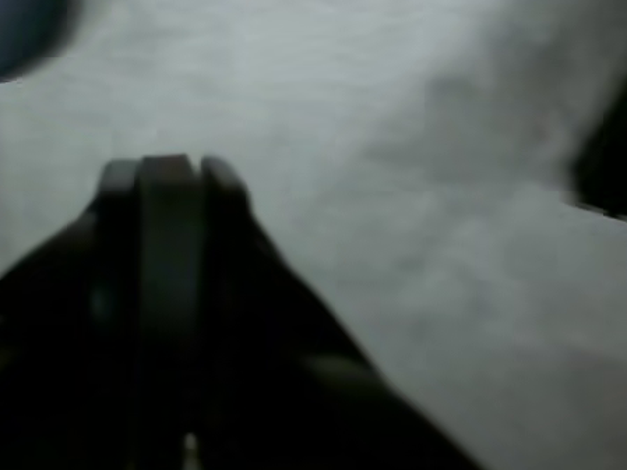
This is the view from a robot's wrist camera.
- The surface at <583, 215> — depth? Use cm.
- 29.0 centimetres
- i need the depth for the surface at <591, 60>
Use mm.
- 260 millimetres
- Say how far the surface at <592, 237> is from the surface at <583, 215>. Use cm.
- 1.0 centimetres
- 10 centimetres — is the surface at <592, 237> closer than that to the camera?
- no
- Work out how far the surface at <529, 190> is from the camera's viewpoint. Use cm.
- 28.7 centimetres
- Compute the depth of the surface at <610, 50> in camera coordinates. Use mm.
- 258 millimetres
